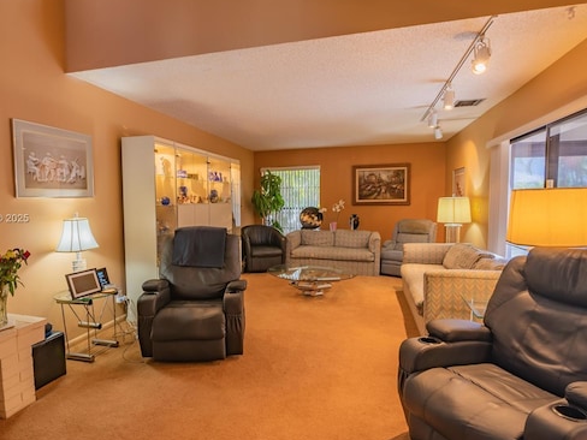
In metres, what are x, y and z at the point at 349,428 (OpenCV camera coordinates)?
(0.31, 1.20, 2.09)

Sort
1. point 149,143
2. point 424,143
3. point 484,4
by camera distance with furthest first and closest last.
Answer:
1. point 424,143
2. point 149,143
3. point 484,4

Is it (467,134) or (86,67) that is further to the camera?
(467,134)

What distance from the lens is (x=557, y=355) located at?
6.13ft

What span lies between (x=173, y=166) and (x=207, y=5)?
2.08 m

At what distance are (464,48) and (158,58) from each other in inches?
94.2

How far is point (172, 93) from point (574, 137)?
144 inches

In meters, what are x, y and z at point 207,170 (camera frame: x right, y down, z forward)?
(-1.33, -0.77, 5.35)

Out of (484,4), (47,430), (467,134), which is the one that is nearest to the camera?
(47,430)

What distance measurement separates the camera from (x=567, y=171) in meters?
3.20

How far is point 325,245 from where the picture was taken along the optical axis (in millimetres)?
6500

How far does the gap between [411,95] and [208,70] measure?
223cm

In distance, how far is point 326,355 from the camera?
303 centimetres

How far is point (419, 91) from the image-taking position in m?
3.87

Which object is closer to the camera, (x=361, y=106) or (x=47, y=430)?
(x=47, y=430)

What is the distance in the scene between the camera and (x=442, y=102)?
4331 millimetres

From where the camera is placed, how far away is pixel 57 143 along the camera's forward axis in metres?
2.90

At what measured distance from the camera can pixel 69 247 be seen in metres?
2.79

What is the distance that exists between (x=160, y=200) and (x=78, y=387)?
7.22 ft

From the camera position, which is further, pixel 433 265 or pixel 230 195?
pixel 230 195

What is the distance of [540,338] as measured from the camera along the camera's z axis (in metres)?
1.97

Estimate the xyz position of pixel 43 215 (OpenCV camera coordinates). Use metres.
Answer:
(-2.11, -0.04, 2.81)

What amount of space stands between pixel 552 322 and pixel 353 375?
4.31 feet
